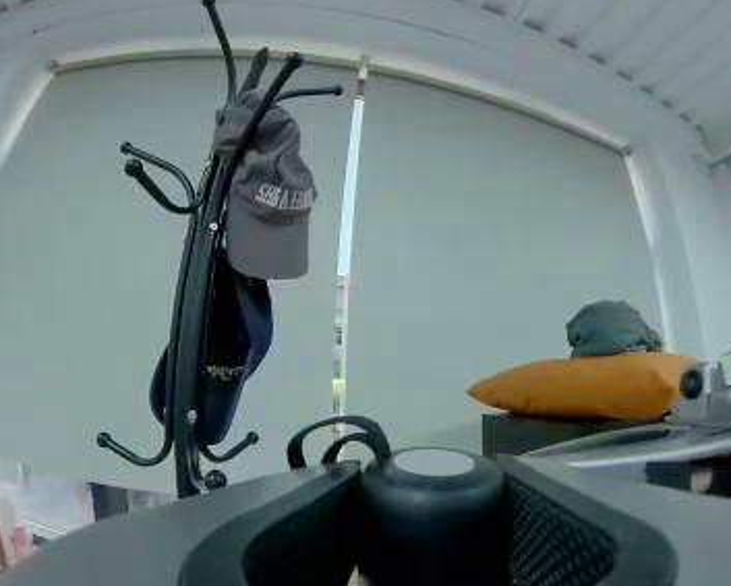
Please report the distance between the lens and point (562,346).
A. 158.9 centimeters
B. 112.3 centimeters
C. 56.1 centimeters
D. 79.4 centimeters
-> B
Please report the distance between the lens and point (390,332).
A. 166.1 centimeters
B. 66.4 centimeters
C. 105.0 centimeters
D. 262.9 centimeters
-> C
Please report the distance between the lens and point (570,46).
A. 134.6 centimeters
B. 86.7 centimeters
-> A
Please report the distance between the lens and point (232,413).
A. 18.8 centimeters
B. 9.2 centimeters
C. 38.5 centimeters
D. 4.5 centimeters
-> C
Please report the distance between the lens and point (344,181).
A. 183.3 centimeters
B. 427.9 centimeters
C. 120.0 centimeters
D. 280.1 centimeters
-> C
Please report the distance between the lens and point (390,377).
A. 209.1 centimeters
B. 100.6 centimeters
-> B
